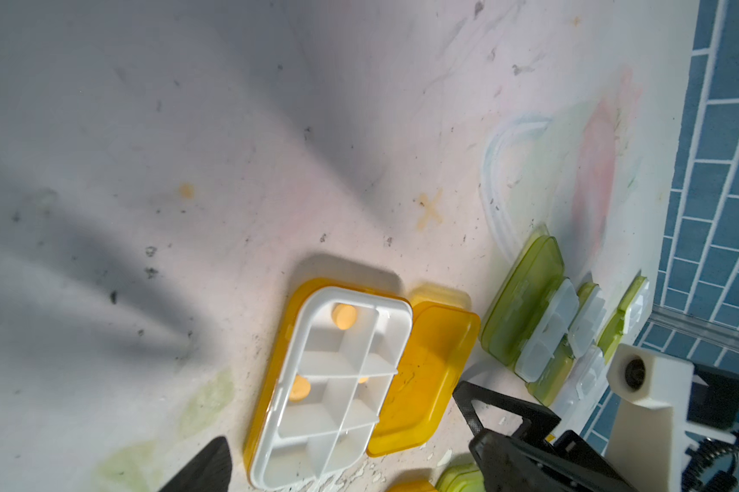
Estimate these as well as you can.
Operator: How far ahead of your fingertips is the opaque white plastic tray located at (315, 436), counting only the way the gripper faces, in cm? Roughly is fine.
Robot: 4
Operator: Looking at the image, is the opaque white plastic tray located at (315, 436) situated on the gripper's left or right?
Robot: left
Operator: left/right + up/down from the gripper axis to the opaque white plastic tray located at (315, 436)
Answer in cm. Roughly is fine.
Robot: left 2, down 5
